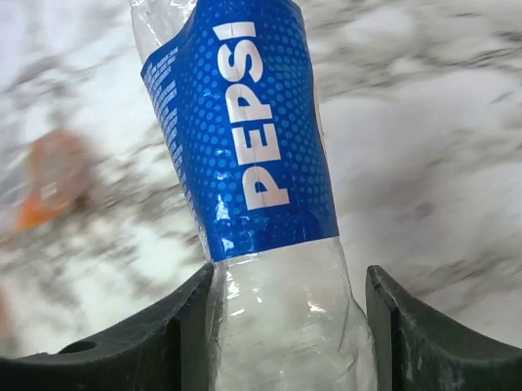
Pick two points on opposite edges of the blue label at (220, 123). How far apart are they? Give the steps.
Actual size ≈ 4.7 cm
Opposite edges: (165, 135), (315, 103)
Size in pixels = √((315 − 165)² + (135 − 103)²) = 153 px
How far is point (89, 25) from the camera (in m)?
0.331
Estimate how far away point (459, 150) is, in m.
0.192
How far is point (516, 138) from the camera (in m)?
0.180
